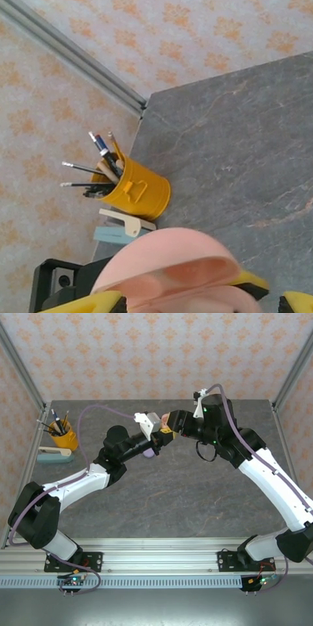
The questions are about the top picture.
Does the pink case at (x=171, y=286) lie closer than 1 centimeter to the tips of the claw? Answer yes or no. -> no
